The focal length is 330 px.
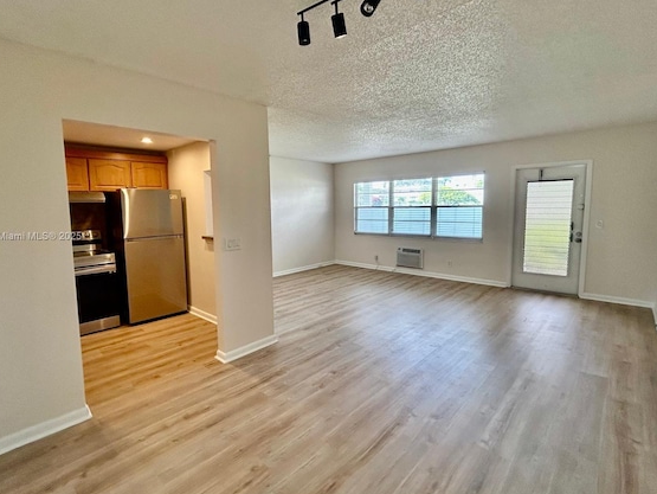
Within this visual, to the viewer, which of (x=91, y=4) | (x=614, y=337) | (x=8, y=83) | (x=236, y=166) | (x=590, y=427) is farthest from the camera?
(x=614, y=337)

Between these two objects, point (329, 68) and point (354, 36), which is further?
point (329, 68)

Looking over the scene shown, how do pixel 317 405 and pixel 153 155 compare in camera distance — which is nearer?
pixel 317 405

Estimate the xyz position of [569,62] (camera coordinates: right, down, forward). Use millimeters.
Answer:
(1835, -1415, 2570)

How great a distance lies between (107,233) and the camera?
13.7ft

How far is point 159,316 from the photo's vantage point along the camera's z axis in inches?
170

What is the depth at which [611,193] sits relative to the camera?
4.97 metres

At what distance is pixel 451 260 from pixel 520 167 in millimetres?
2028

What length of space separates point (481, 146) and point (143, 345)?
6166 millimetres

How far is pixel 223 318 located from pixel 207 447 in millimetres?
1276

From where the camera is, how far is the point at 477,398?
2.66 metres

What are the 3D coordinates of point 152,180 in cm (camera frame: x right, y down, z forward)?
(-247, -93, 439)

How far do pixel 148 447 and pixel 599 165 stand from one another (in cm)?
641

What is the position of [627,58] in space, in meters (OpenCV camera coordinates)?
(2.22, -1.41, 2.53)

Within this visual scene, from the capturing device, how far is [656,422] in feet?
7.88

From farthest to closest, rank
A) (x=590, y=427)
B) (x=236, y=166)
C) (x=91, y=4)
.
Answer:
(x=236, y=166), (x=590, y=427), (x=91, y=4)

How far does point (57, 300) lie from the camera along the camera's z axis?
2.15 m

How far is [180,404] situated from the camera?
248 centimetres

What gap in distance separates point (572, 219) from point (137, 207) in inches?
249

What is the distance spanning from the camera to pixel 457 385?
284 cm

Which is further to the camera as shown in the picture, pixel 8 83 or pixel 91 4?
pixel 8 83

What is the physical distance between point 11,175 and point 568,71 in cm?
416

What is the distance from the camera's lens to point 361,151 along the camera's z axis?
21.1ft
